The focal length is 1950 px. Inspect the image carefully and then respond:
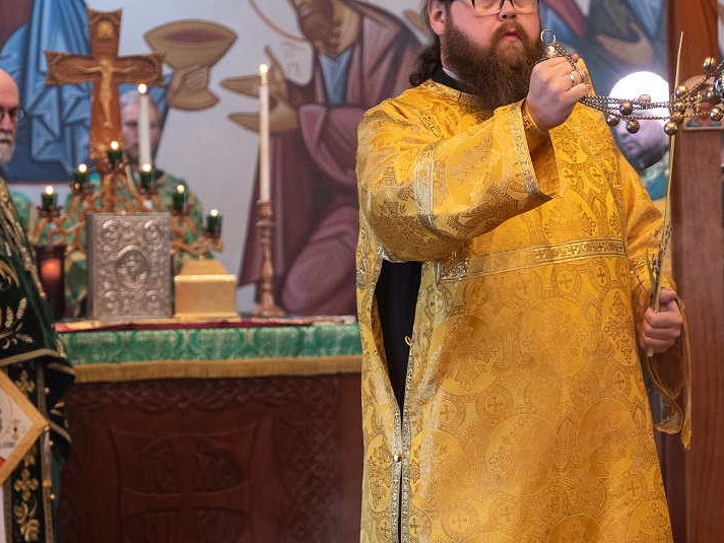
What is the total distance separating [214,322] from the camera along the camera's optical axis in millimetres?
6395

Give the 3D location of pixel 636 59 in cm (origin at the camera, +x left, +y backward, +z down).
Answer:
(-135, -958, -105)

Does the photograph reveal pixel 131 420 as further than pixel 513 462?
Yes

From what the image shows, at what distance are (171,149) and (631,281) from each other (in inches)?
217

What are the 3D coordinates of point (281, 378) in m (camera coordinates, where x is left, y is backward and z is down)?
(0.26, -6.41, 0.35)

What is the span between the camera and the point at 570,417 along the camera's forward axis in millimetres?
3613

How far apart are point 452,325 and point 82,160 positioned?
16.5ft

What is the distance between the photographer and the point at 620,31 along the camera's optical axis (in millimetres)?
9553

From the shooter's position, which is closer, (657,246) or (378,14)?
(657,246)

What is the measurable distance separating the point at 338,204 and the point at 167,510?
3089 mm

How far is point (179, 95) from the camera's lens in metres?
9.08

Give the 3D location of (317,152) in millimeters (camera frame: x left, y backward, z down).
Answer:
(204, -9181, -553)

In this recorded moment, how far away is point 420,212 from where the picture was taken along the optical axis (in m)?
3.34

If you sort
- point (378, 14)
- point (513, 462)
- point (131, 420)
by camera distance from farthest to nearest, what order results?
point (378, 14) → point (131, 420) → point (513, 462)

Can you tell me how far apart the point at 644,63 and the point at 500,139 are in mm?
6518

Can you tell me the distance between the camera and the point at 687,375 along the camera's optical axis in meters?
3.78

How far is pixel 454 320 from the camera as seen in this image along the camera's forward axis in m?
3.62

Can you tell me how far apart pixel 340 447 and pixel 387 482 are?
272 centimetres

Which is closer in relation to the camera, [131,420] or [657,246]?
[657,246]

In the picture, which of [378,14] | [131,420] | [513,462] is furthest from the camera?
[378,14]

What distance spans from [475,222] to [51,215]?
13.7ft

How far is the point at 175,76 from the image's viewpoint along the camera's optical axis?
9.08 m

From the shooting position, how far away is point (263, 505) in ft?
20.9
